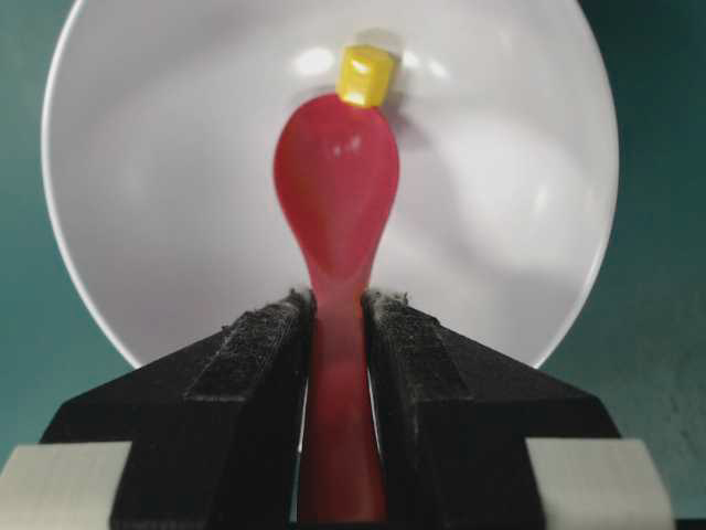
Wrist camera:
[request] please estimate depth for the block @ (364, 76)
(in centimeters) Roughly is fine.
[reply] The block @ (364, 76) sits about 20 centimeters away.
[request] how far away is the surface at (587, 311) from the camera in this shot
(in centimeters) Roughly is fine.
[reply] I'd say 25 centimeters.
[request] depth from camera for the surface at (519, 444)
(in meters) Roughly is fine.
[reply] Depth: 0.08 meters.
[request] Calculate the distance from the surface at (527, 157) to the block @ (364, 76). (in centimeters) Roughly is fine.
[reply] roughly 5 centimeters
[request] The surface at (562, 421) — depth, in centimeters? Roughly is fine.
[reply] Depth: 8 centimeters.
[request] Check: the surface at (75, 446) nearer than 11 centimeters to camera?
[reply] yes
